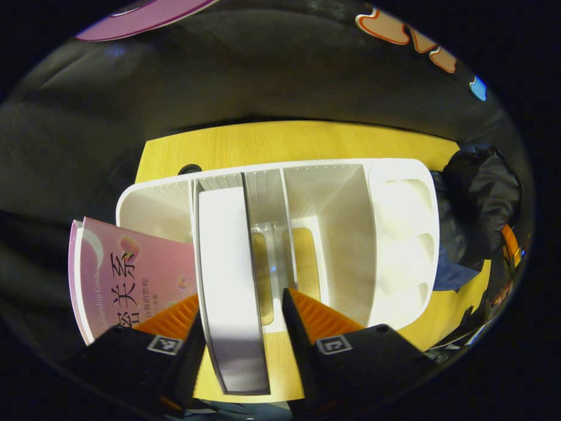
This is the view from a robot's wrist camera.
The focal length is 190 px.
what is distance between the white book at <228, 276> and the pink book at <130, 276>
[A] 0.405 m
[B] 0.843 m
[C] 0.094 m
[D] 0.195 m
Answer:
C
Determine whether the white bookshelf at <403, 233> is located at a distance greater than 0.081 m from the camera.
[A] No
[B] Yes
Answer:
B
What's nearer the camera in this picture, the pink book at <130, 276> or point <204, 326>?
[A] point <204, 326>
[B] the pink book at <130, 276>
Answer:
A
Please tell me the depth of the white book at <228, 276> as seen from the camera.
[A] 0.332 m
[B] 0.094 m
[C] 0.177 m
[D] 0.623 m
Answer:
B
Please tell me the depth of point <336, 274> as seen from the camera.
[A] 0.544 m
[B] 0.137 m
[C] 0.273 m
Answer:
C
